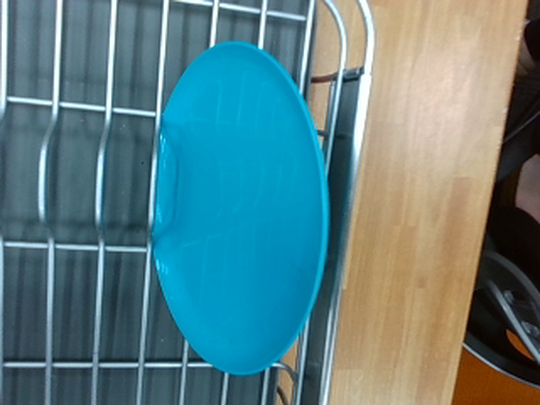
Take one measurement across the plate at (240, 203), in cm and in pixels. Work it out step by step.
Real size ≈ 17.1 cm
Edge pixels: (232, 373), (249, 45)
Size in pixels = √((249 - 232)² + (373 - 45)²) = 328 px
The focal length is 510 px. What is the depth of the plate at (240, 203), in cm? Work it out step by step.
Distance = focal length × real size / size in pixels = 510 × 17.1 / 328 = 26.6 cm
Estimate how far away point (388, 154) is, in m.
0.419
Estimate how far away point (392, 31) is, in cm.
40.0
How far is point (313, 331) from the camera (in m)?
0.335
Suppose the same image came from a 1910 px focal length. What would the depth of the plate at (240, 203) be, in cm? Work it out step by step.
Distance = focal length × real size / size in pixels = 1910 × 17.1 / 328 = 99.6 cm
